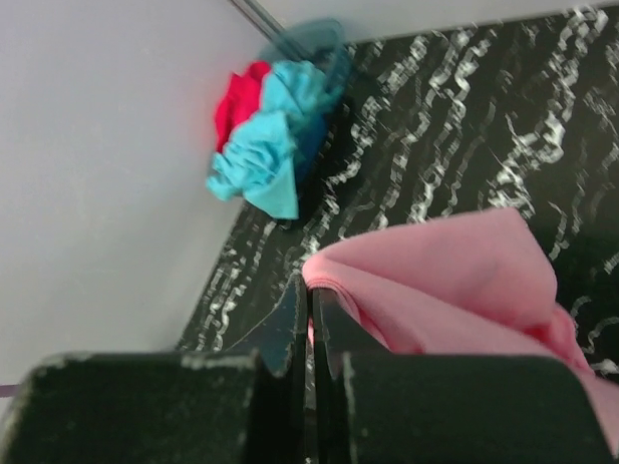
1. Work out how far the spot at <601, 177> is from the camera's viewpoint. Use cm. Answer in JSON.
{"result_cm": 40.7}
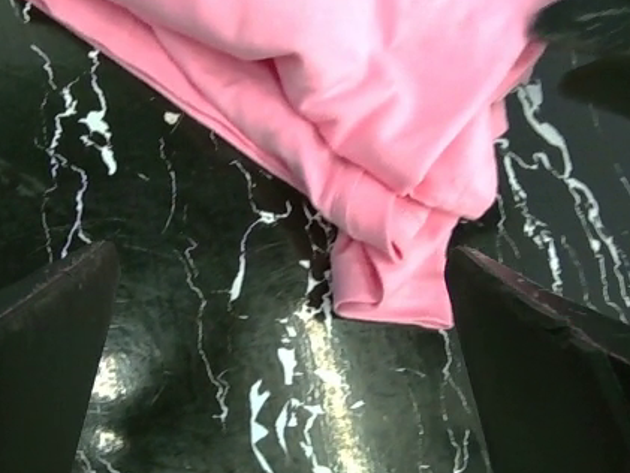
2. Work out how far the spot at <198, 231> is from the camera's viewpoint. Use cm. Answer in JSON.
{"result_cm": 23.2}
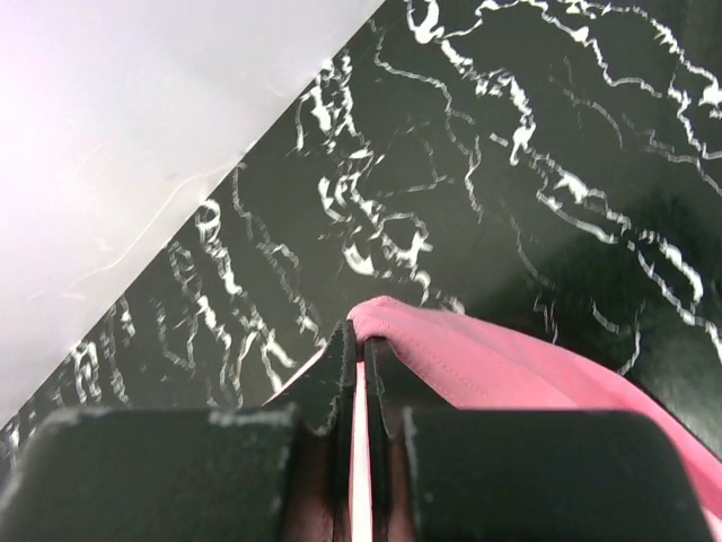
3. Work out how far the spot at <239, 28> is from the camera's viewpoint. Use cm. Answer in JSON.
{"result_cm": 26.1}
